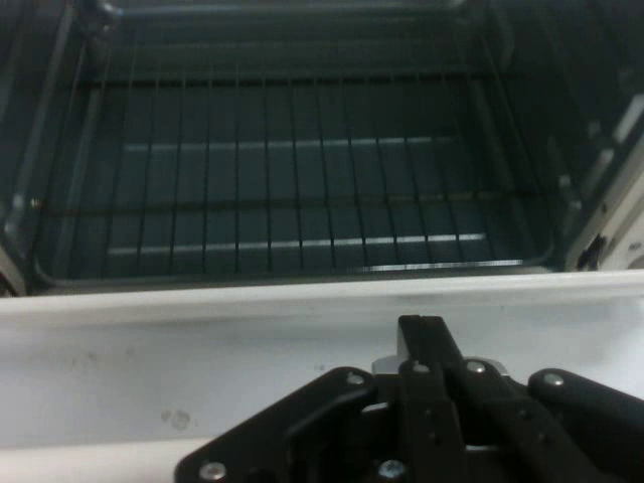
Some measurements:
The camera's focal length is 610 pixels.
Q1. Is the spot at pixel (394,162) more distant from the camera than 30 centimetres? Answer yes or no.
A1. Yes

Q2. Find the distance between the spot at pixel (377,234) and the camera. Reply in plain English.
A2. 47.3 centimetres or so.

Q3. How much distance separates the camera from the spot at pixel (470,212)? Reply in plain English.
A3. The spot at pixel (470,212) sits about 48.5 centimetres away.

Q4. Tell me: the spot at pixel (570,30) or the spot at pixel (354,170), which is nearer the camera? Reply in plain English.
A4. That would be the spot at pixel (570,30).

